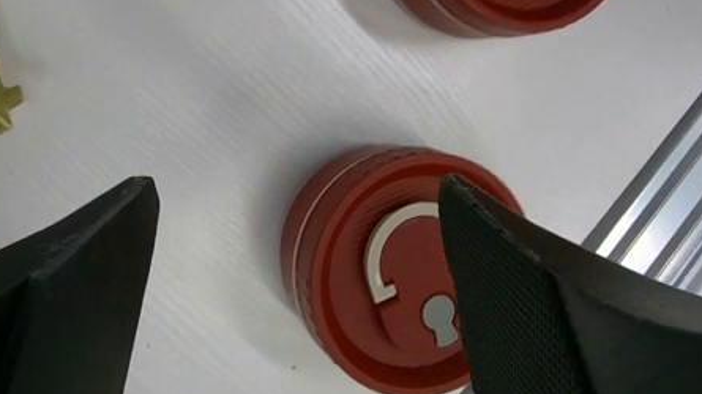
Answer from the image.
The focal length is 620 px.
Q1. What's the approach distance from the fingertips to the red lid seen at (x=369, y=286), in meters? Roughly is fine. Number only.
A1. 0.04

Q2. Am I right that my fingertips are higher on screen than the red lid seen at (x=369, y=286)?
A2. yes

